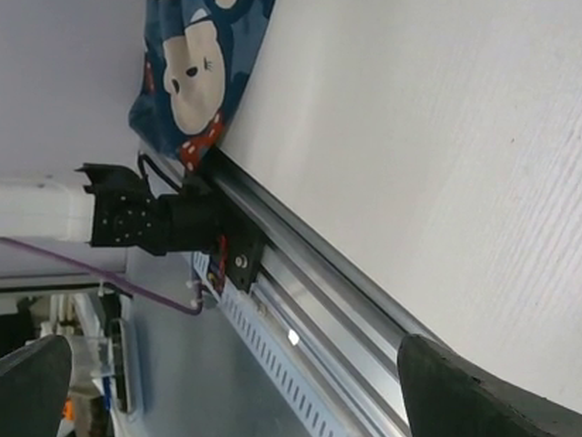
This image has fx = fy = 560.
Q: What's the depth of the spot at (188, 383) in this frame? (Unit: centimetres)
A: 69.3 centimetres
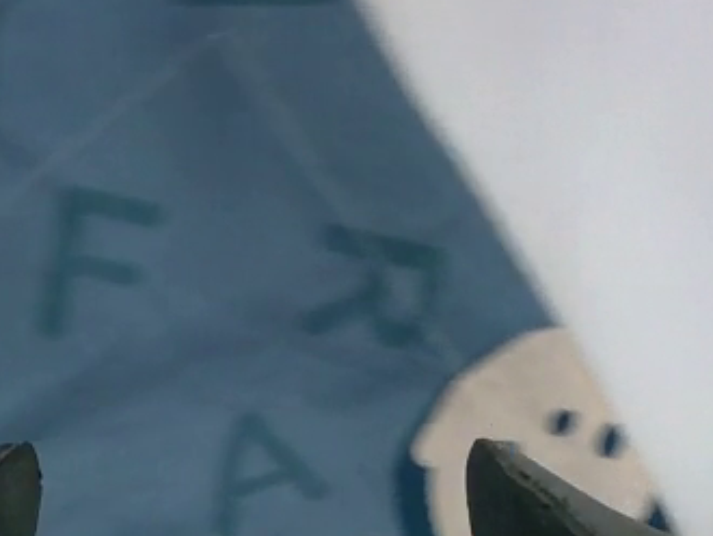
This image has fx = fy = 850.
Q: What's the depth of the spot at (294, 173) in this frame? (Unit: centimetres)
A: 32.3 centimetres
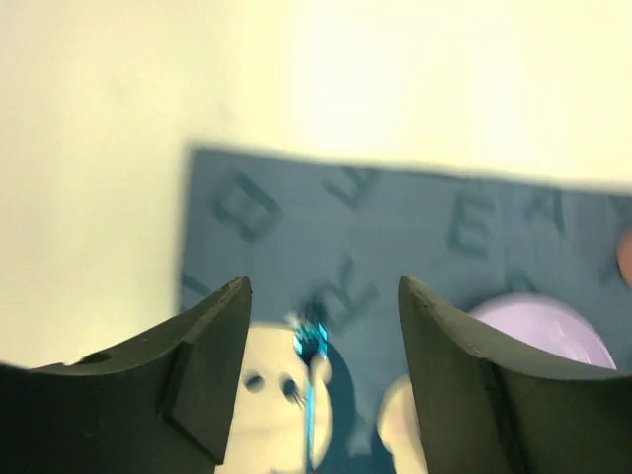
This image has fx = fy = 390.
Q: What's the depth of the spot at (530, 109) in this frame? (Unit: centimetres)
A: 40.4 centimetres
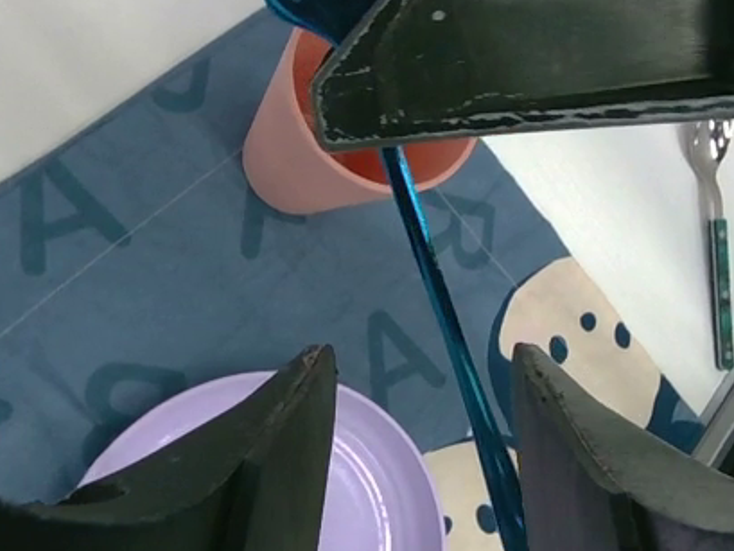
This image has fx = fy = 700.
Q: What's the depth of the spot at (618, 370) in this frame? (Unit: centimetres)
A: 47.1 centimetres
